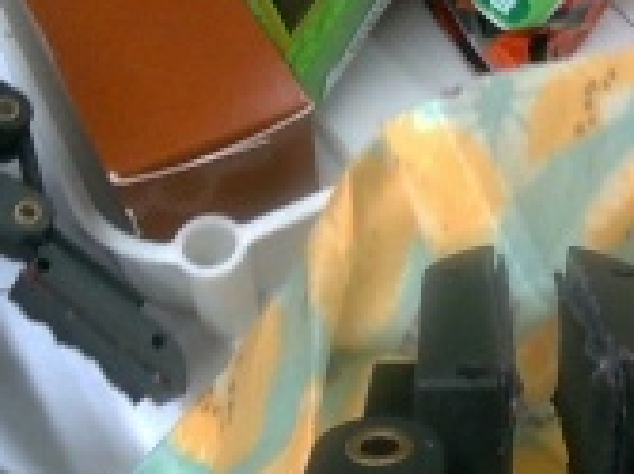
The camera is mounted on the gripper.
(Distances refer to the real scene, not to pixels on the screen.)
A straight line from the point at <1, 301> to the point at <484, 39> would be 156 millimetres long.
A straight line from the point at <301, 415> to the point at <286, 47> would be 134 millimetres long.
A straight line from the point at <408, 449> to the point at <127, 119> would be 139 millimetres long.
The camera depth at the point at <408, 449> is 71 millimetres.
